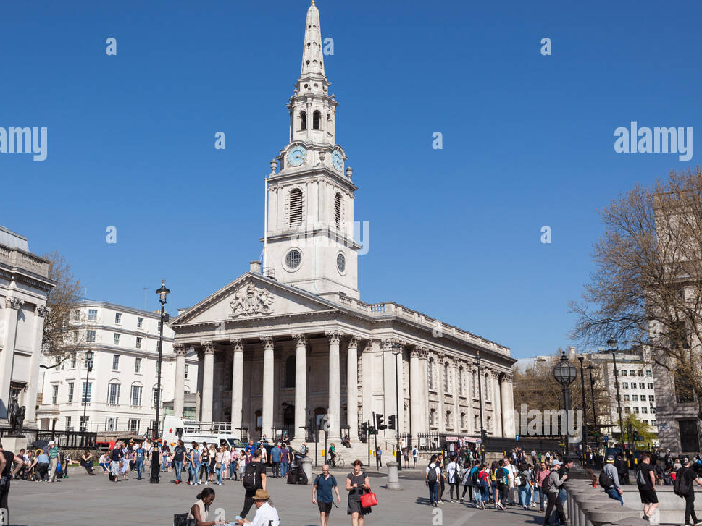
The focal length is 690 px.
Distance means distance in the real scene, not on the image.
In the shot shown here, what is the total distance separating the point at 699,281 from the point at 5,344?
37319mm

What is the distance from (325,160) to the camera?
236ft

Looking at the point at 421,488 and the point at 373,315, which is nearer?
the point at 421,488

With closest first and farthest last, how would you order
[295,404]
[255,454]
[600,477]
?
[600,477] < [255,454] < [295,404]

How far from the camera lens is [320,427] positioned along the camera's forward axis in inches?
2410

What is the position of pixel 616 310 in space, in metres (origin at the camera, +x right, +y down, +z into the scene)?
(13.56, 2.45, 35.86)

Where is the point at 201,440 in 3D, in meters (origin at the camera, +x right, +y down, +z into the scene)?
(-9.64, 11.40, 44.18)

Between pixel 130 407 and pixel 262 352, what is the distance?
68.9ft

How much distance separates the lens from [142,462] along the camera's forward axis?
32.5 m

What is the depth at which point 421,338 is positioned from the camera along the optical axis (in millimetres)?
66619

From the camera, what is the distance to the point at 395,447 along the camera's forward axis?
5269 centimetres

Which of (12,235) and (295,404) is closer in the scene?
(12,235)

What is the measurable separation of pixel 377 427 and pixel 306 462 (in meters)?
10.7

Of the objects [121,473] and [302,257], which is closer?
[121,473]

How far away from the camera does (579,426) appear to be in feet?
213

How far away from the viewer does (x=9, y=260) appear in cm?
4012

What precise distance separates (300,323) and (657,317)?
31.3 meters

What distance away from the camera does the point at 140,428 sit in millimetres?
78499

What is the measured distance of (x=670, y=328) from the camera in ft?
118

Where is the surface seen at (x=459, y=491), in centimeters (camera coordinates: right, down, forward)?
(457, 965, 2932)

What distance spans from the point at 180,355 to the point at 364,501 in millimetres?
51685

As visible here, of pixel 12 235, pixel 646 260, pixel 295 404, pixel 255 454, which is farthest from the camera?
pixel 295 404

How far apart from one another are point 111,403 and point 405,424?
34.5 metres
